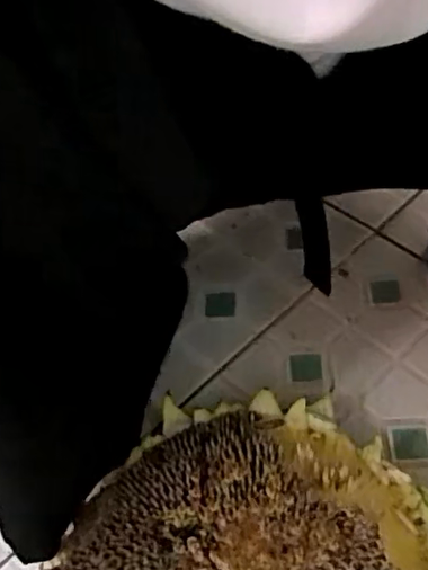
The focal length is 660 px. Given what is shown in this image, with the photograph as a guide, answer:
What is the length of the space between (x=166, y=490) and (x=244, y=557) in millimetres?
65

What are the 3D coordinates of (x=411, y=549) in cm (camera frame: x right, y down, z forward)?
(12.0, 16.1, 37.7)

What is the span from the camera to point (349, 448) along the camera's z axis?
0.430 m

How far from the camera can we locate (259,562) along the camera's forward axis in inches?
13.65

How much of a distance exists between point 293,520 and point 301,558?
0.072 ft

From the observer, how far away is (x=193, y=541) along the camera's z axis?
14.32 inches

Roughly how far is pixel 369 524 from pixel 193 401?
183 millimetres

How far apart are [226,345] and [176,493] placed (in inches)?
6.78

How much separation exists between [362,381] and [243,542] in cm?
18.4

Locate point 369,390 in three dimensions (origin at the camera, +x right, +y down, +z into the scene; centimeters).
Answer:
(11.9, 8.1, 49.0)

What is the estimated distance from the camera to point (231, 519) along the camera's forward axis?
1.206ft

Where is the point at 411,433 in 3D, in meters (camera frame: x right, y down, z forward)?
(0.145, 0.109, 0.466)

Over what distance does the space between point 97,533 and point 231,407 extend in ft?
0.393

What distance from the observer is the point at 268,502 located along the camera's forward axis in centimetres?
36.9

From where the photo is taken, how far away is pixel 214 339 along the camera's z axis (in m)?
0.540

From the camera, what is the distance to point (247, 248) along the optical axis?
22.87 inches

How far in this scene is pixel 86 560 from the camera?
373mm

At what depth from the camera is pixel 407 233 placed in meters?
0.596
